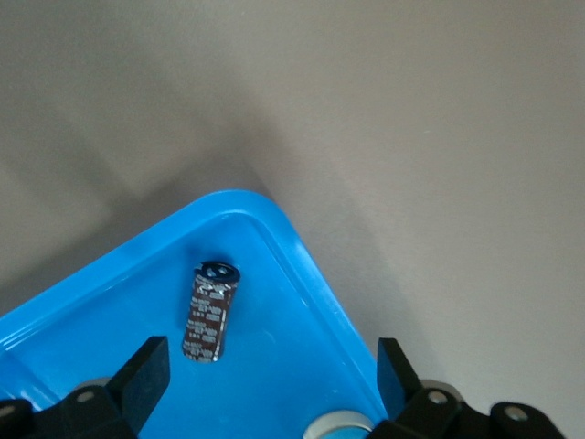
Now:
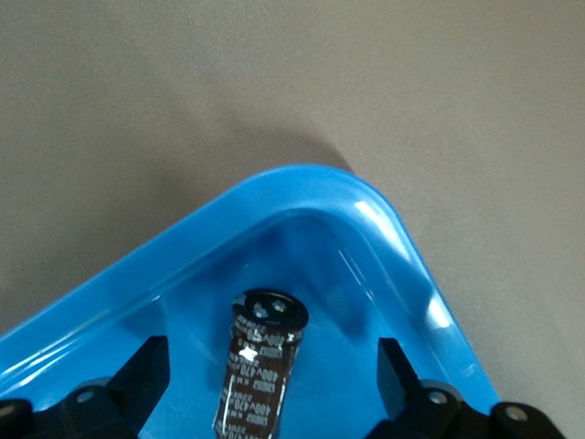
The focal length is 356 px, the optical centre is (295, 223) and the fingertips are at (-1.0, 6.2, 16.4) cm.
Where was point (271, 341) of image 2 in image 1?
[216, 289]
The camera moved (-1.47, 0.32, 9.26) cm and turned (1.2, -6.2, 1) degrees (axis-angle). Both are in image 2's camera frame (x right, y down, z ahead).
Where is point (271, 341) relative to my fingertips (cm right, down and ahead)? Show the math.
In image 1: (216, 289)
Lens distortion: small
Without the rotation = (216, 289) rotated by (-1.2, 6.2, -1) degrees = (257, 297)
Disparity in y = 297 - 341 = -44 px
Pixels from centre = 297 - 223 = 74 px
Depth = (focal length · move down - pixels from centre · move ahead) / disparity = (356 · 0.32 - 74 · 9.26) / (-44) = (113.92 - 685.24) / (-44) = -571.32 / (-44) = 13.0 cm
Right of the camera = (x - centre x) · depth / focal length = (271 - 295) · 13.0 / 356 = -0.9 cm
Down from the camera = (y - centre y) · depth / focal length = (341 - 223) · 13.0 / 356 = 4.3 cm
Offset = (right, down, depth) - fingertips = (-0.9, 4.3, 13.0) - (-1.0, 6.2, 16.4) = (0.1, -1.9, -3.4) cm
Would the fingertips close on that exact spot? no
